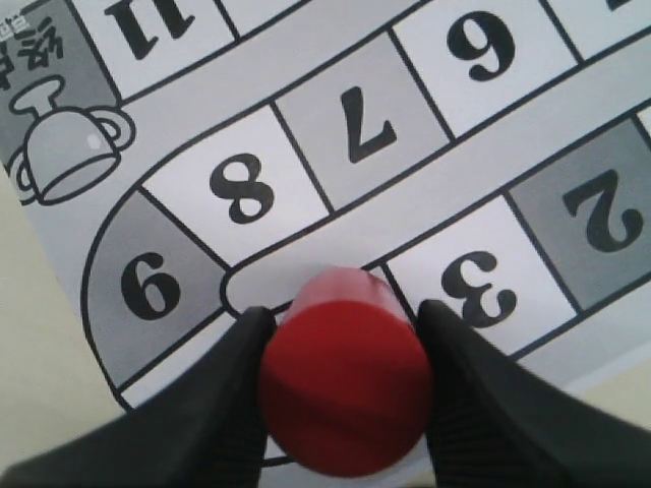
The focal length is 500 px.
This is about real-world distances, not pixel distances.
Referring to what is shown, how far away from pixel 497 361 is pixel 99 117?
0.504 feet

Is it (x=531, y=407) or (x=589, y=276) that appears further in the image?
(x=589, y=276)

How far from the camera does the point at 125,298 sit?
171 millimetres

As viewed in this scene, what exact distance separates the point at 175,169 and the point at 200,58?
0.039 meters

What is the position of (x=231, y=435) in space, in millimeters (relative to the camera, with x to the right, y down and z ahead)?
(-14, 32, 76)

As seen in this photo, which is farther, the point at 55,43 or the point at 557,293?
the point at 55,43

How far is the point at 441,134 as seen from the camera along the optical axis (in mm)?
164

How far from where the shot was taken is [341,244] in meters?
0.165

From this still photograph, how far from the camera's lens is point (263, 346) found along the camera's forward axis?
10.2 cm

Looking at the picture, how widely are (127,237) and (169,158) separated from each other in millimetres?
31

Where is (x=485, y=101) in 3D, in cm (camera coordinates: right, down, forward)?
(5.2, -4.0, 16.4)

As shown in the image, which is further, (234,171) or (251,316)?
(234,171)

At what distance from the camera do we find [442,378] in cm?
9.4

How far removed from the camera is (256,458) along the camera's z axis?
0.320 feet

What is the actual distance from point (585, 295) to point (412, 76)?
0.088 meters

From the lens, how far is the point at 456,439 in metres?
0.087

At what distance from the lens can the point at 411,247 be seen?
16.3 centimetres
